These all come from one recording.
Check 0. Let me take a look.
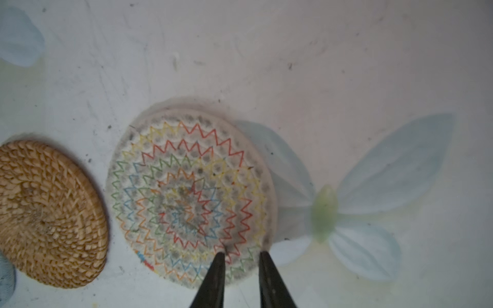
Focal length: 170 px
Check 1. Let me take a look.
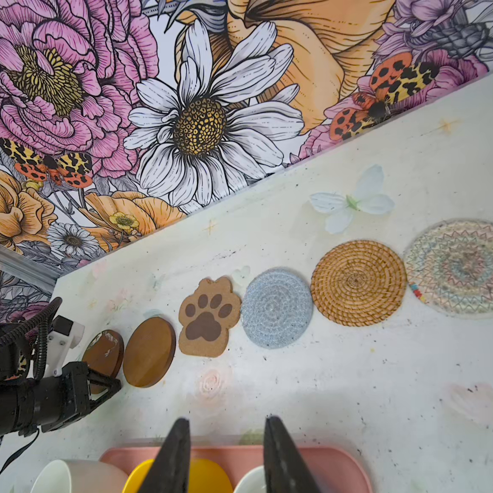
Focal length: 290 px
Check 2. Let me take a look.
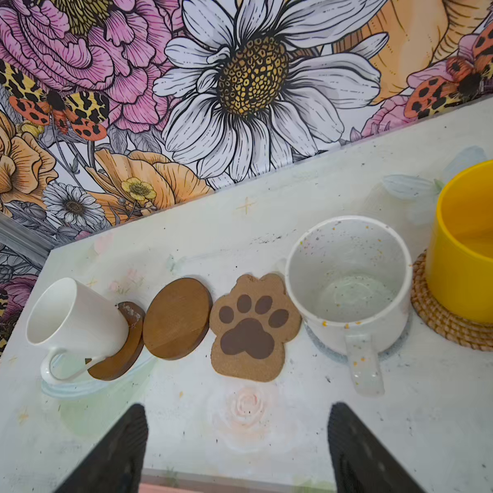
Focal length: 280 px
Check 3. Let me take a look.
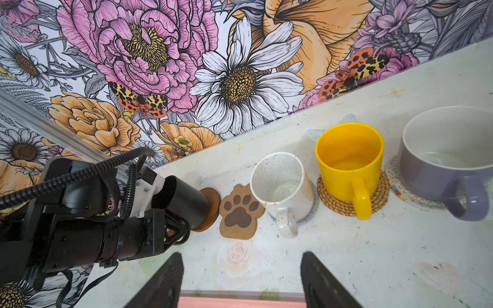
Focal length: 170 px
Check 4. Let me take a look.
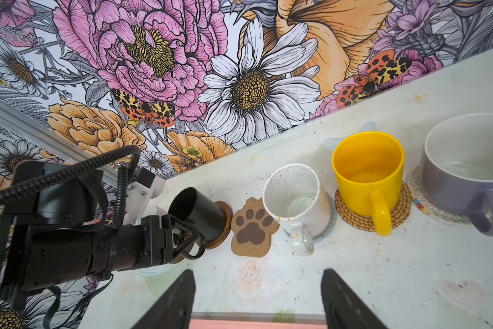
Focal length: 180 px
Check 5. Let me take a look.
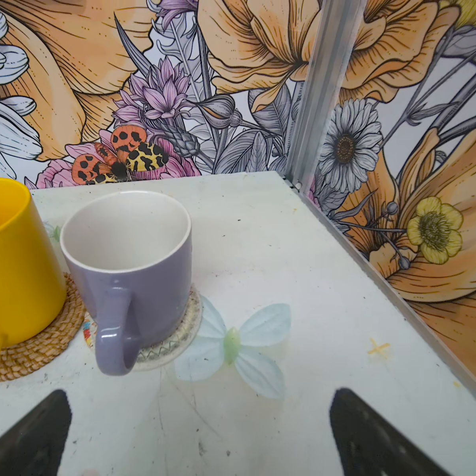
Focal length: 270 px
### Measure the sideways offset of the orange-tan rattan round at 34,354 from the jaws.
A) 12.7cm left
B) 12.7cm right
A)

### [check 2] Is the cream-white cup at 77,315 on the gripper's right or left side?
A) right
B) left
B)

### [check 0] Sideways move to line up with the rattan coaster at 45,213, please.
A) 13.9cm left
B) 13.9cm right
A)

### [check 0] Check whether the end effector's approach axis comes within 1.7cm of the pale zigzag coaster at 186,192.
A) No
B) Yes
A)

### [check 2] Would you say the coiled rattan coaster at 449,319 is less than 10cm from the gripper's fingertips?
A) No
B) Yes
A)

